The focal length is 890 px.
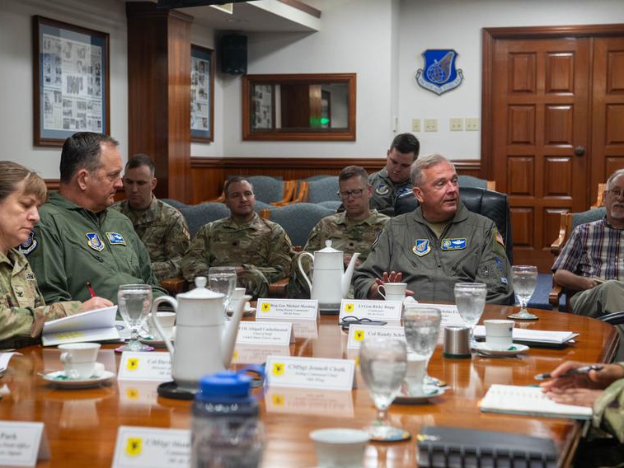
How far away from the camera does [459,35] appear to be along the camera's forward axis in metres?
8.64

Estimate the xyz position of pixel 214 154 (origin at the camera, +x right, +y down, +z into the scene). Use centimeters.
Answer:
(-99, -81, 910)

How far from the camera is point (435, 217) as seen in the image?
11.8 feet

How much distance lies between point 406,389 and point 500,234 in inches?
94.0

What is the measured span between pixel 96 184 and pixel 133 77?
441 cm

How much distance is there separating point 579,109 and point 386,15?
206cm

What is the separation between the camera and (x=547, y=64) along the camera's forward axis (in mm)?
8510

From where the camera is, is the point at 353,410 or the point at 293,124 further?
the point at 293,124

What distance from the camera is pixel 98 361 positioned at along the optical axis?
80.0 inches

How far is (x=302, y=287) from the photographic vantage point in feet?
15.7

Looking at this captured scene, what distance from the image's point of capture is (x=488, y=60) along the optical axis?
8.54 metres

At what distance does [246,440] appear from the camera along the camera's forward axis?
93cm

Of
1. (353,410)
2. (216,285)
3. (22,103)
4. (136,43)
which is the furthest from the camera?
(136,43)

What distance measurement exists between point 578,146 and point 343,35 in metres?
2.52

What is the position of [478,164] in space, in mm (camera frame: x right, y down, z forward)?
(1613, -675, 8621)

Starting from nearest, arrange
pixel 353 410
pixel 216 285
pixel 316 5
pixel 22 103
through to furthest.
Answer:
pixel 353 410 → pixel 216 285 → pixel 22 103 → pixel 316 5

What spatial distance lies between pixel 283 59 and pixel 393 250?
5.70 meters

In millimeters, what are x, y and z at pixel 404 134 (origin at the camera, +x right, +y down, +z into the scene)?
(560, -602, 5397)

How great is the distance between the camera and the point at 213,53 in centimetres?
892

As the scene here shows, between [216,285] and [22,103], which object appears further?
[22,103]

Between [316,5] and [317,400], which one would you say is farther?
[316,5]

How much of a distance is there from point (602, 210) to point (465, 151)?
11.9 ft

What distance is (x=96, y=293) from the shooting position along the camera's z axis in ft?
10.3
